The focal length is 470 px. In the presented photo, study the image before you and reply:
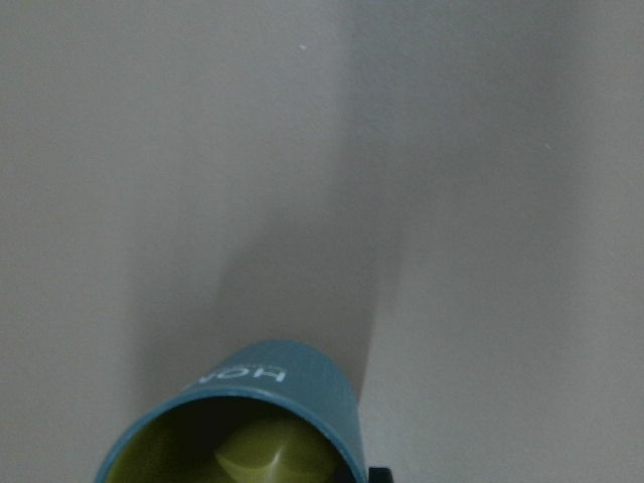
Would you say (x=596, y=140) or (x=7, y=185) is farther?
(x=7, y=185)

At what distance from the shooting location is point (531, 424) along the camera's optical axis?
0.23 meters

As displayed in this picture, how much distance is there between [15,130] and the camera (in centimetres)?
24.7

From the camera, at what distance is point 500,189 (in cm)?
23.0

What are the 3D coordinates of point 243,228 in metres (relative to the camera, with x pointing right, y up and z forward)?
(-0.041, 0.006, 0.241)

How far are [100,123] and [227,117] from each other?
68 mm

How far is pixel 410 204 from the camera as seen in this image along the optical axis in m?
0.23

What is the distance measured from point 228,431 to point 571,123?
0.705 ft

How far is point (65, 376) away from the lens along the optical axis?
252mm

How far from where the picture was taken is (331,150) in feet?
0.77

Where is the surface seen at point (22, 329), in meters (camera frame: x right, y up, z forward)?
(-0.164, -0.049, 0.253)

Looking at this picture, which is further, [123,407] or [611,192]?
[123,407]

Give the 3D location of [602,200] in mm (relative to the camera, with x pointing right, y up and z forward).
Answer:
(136, 19, 226)

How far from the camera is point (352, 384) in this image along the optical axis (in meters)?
0.24

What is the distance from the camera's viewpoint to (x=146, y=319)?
247 mm

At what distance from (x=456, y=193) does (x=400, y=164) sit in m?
0.03

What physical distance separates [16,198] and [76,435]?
0.434 feet

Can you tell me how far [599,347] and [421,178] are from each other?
0.12 m

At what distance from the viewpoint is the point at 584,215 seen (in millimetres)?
227
